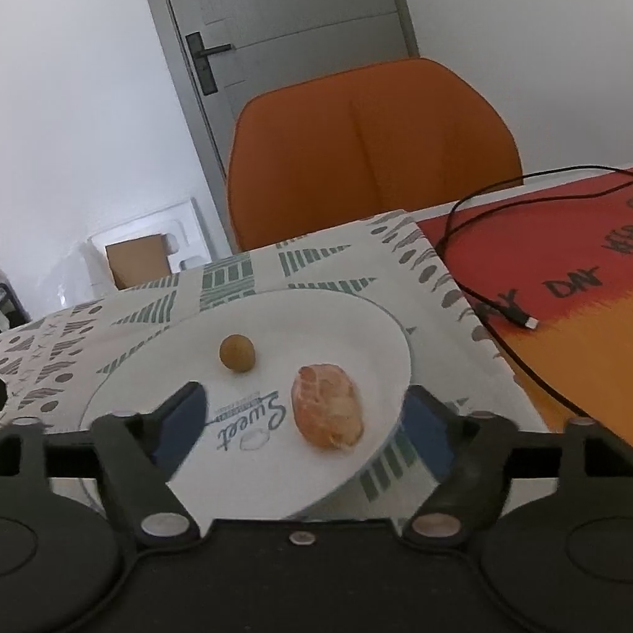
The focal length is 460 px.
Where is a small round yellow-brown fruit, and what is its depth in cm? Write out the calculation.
Pixel: (235, 352)
Edge pixels: (237, 334), (237, 373)
Apparent span = 373 - 334 = 39 px
Real span: about 2.8 cm
Distance from the camera = focal length * real span / apparent span = 460 * 2.8 / 39 = 33.0 cm
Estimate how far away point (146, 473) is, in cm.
7.1
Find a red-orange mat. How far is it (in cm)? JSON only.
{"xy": [628, 318], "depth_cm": 26.5}
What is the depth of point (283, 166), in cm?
71.7
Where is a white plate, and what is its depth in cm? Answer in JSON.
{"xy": [349, 323], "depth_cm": 30.1}
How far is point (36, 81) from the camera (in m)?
1.44
